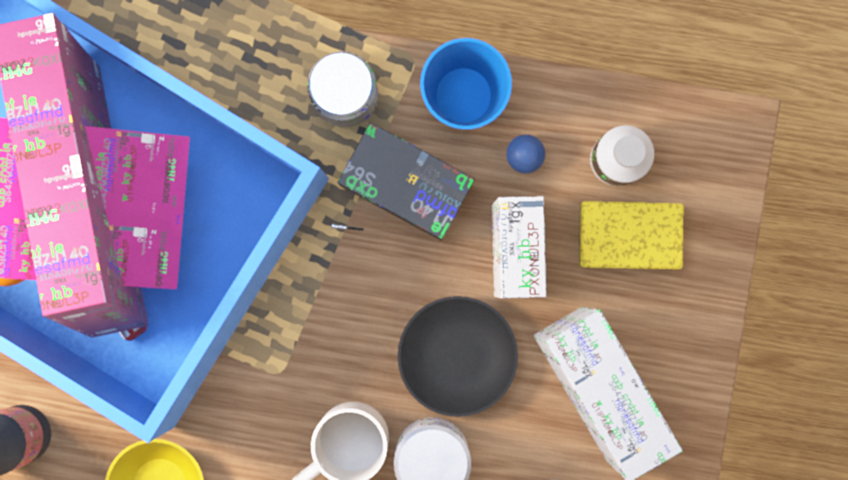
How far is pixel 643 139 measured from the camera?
5.694ft

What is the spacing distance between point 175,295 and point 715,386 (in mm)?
559

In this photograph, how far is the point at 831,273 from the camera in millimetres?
2635

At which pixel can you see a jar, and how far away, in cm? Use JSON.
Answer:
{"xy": [343, 89], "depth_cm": 172.1}

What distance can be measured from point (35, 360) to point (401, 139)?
1.350 ft

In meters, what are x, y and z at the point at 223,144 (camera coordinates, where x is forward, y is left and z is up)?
(1.821, 0.205, 0.098)

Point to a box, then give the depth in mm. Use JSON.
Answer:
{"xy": [608, 392], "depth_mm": 1625}

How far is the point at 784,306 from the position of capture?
2634mm

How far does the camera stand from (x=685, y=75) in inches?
104.04

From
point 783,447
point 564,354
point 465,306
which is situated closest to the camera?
point 564,354

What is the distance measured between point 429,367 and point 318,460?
16.2 centimetres

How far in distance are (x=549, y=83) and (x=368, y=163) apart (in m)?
0.215

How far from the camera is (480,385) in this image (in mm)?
1813

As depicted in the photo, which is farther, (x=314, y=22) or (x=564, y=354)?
(x=314, y=22)

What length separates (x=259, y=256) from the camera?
5.418 feet

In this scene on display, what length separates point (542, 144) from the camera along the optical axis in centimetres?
179.8

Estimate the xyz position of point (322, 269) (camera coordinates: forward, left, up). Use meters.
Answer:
(1.821, 0.104, -0.030)

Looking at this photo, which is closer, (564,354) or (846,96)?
(564,354)

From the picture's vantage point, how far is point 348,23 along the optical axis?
2644 millimetres
